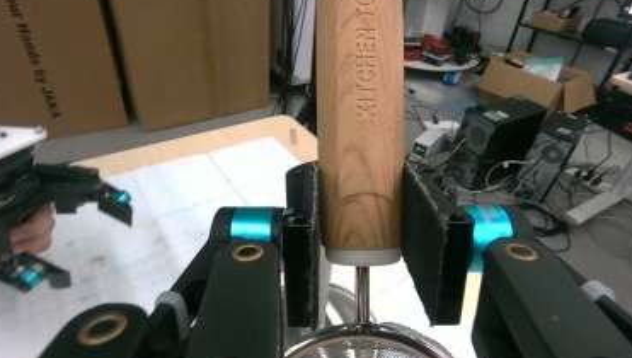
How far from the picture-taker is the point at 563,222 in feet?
5.235

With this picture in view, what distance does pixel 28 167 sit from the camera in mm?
341

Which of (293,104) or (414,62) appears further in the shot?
(414,62)

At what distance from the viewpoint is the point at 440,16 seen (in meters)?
2.956

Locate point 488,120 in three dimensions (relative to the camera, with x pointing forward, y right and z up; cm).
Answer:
(156.4, 73.4, 25.1)

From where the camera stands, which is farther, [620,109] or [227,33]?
[620,109]

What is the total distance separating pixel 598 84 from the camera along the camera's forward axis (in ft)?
8.609

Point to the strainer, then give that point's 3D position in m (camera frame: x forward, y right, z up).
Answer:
[358, 103], at (0.092, 0.011, 0.019)

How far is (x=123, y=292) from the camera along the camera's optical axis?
425mm

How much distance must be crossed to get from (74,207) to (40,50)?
165.4 centimetres

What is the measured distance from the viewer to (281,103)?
184.8 centimetres

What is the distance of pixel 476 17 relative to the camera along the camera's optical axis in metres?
3.229

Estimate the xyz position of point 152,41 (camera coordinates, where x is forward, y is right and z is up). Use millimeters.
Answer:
(1723, -760, 638)

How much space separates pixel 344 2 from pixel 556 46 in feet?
11.282

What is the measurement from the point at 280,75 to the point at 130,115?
2.994 feet

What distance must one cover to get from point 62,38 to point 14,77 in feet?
0.845

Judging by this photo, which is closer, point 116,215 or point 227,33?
point 116,215

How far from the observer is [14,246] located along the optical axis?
33.8 cm
